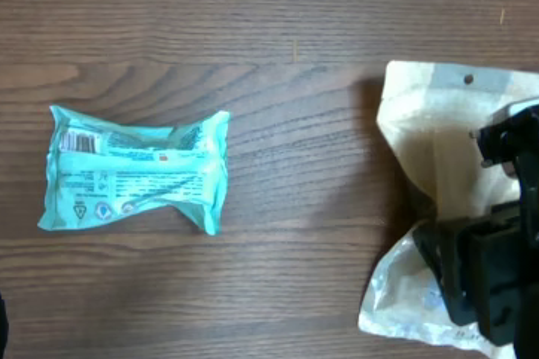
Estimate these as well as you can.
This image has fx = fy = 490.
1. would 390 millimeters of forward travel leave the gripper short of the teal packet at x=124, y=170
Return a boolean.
False
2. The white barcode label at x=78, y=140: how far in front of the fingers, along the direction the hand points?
0.218 meters.
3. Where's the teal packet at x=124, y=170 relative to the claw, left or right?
Left.
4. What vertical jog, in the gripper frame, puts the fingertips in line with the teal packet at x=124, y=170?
Down by 0.086 meters.
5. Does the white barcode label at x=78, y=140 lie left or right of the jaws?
Left.
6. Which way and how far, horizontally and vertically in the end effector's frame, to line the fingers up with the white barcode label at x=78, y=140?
Left by 0.117 meters and down by 0.070 meters.
